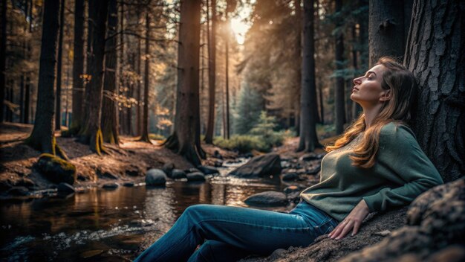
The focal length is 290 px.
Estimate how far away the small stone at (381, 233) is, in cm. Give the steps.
Edge pixels: (373, 235), (390, 231)
True size ≈ 11.3 cm
Size in pixels = √((390 - 373)² + (235 - 231)²) = 17 px
Distance from the camera = focal length × true size / size in pixels = 290 × 11.3 / 17 = 192.8 cm
